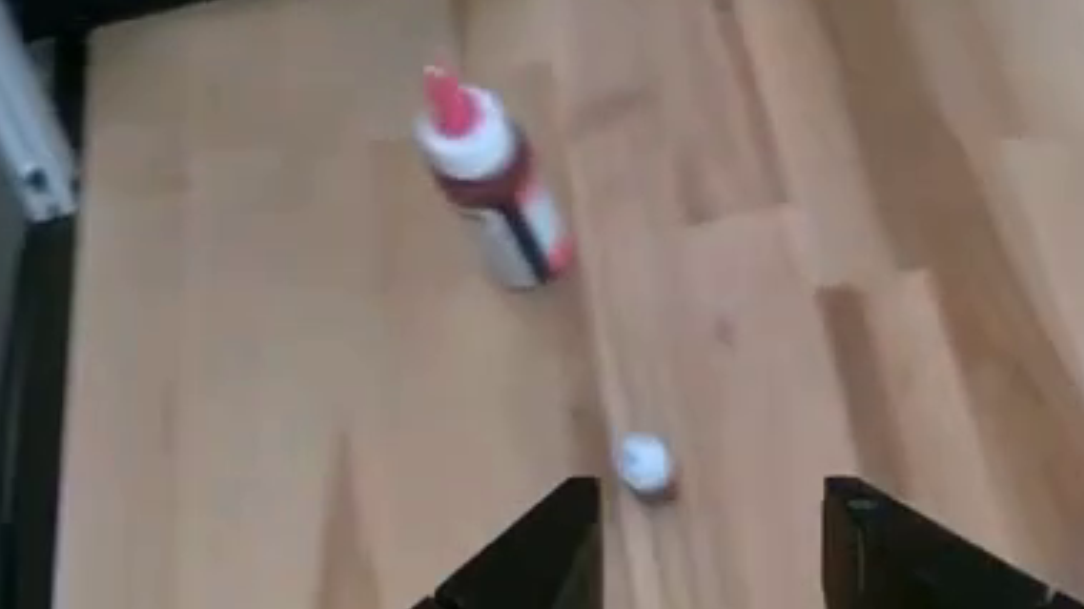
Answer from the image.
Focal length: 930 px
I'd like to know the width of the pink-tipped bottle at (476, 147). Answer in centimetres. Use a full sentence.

The true width of the pink-tipped bottle at (476, 147) is 2.9 cm.

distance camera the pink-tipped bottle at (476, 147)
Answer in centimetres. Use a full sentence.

The distance between the camera and the pink-tipped bottle at (476, 147) comes out to 29.3 cm.

